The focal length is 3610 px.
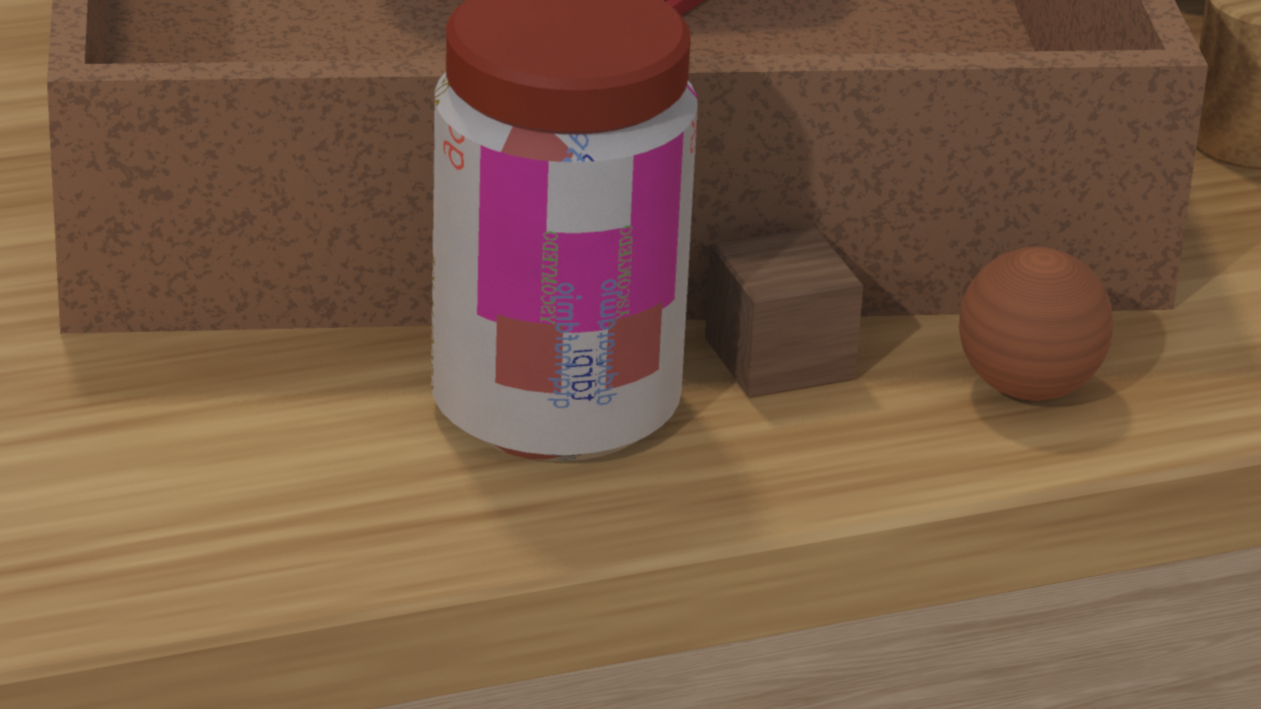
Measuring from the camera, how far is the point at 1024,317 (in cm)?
91.6

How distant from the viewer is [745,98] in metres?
0.93

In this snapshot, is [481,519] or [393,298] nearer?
[481,519]

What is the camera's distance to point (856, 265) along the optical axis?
964mm

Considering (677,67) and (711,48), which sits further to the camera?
(711,48)

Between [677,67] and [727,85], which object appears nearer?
[677,67]

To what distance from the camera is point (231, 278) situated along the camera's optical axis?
94.6cm

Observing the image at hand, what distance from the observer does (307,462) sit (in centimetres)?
90.3

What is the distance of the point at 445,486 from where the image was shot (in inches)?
35.30

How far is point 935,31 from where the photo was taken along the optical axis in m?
1.11

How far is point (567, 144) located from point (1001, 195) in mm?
152

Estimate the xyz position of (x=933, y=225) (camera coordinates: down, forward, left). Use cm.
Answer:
(-3.4, 96.0, -8.1)

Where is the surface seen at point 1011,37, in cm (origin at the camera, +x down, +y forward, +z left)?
(-9.7, 111.0, -11.7)

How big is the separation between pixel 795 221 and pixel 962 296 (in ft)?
0.17

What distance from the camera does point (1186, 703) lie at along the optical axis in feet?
7.57

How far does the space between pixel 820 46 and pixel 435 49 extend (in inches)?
4.61

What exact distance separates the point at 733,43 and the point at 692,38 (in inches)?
0.50

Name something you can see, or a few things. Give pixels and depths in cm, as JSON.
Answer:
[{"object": "block", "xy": [783, 312], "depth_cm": 92.5}, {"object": "jar", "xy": [562, 223], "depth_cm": 86.4}]
